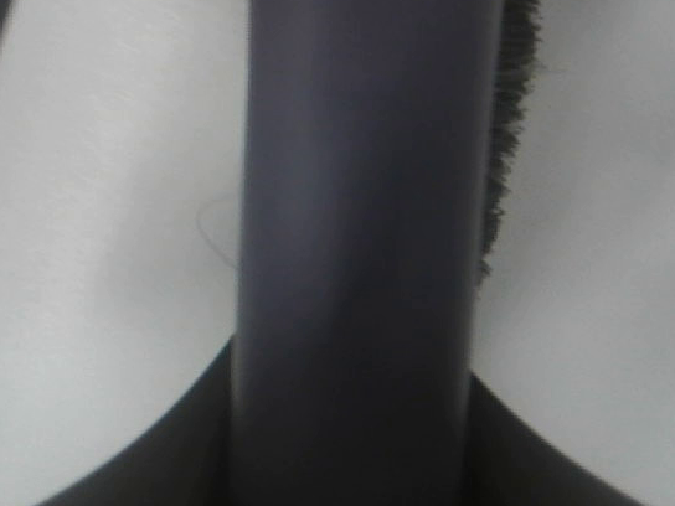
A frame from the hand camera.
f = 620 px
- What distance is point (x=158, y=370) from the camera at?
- Around 0.172 m.
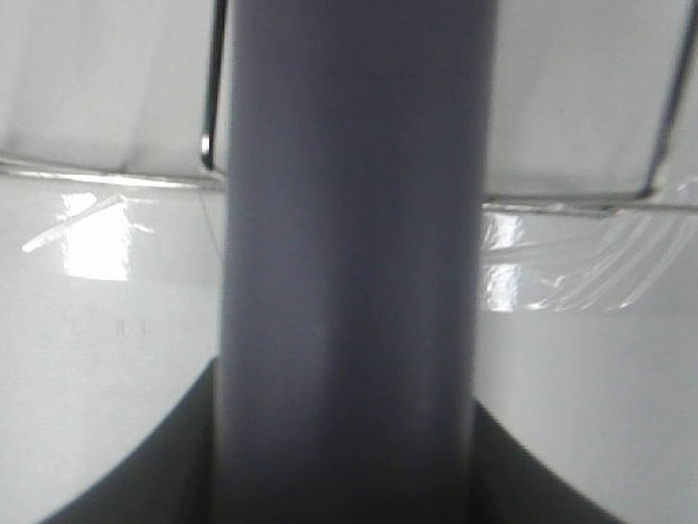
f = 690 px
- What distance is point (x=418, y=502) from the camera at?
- Around 0.082 m.
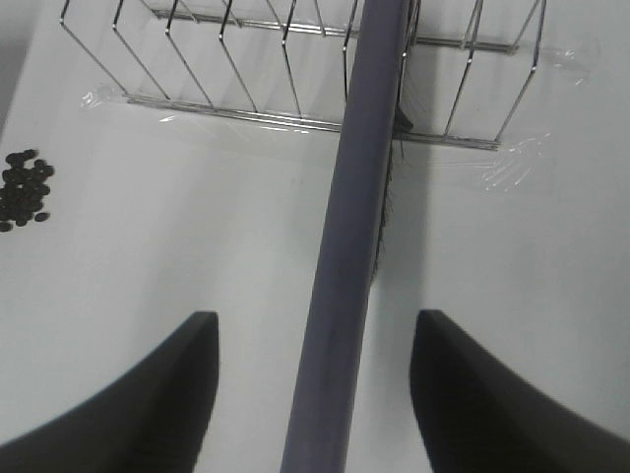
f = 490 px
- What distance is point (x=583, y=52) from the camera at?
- Around 0.386 m.
